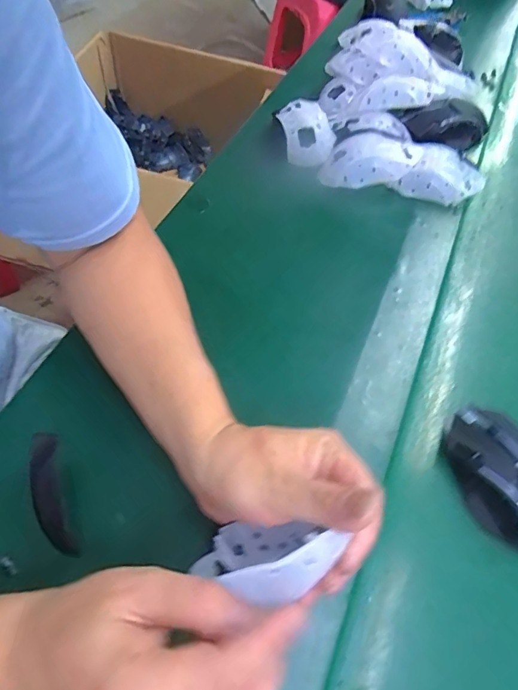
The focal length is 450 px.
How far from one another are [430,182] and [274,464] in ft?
1.305

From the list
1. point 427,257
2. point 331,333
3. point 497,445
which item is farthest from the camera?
point 427,257

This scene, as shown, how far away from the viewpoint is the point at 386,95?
55.0 cm

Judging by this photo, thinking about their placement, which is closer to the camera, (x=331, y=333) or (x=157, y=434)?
(x=157, y=434)

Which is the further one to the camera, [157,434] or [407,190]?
[407,190]

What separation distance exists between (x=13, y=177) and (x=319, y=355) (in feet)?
0.901

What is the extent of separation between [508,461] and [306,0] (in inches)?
61.94

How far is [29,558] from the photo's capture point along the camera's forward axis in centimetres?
30.6

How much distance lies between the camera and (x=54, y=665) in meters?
0.210

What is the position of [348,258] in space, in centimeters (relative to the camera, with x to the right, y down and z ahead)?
(9.5, -9.3, 48.0)

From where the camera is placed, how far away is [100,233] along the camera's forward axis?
353mm

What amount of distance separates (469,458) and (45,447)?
1.028 feet

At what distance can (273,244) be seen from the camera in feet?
1.630

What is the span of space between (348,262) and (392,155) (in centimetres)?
13.0

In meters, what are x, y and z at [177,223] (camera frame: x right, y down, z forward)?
(-0.087, -0.130, 0.484)

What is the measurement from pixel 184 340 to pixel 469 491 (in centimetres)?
25.2

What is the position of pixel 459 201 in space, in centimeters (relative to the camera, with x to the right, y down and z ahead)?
(22.8, -16.4, 51.6)

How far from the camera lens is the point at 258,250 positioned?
19.26 inches

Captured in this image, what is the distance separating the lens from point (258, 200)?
52.4 centimetres

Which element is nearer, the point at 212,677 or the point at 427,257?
the point at 212,677

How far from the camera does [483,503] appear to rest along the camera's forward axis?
0.347 meters

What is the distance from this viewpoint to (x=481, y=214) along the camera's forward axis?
1.765ft

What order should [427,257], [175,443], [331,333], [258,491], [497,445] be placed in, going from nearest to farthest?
[258,491]
[175,443]
[497,445]
[331,333]
[427,257]
